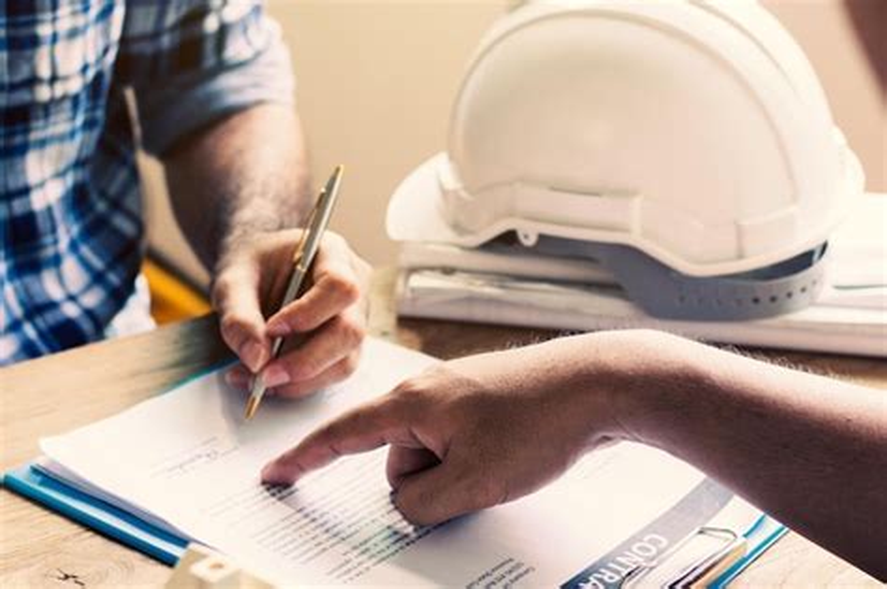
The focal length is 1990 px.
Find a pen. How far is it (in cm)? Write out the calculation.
Position in the image: (300, 272)
Endpoints: (247, 417), (337, 167)
Size in pixels = sqrt((337 - 247)^2 + (417 - 167)^2) = 266 px
Actual size: about 13.0 cm
Distance from the camera = focal length * actual size / size in pixels = 1990 * 13.0 / 266 = 97.3 cm
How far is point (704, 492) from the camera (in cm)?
86.7
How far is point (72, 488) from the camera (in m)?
0.864
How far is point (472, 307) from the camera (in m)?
1.040
